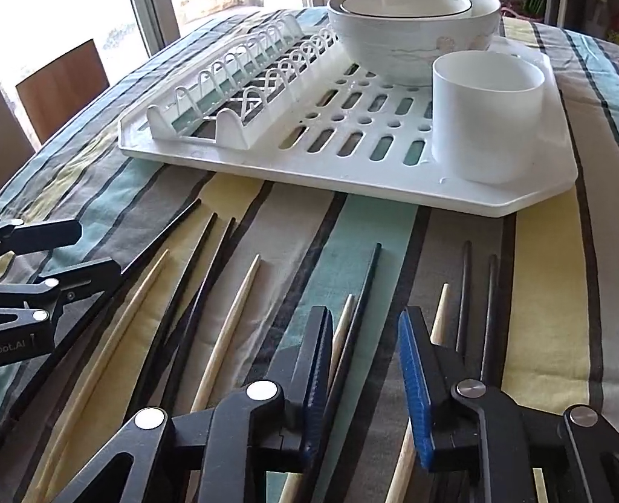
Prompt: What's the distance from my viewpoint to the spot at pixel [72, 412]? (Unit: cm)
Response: About 16.1 centimeters

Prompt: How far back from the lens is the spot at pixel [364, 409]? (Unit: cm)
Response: About 14.8 centimeters

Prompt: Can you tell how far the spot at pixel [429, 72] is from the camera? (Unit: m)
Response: About 0.262 meters

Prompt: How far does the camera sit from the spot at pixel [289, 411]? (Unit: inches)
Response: About 3.1 inches

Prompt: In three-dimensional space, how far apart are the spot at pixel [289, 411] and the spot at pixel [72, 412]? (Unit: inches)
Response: About 6.4 inches

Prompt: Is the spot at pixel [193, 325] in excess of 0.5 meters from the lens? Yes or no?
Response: No

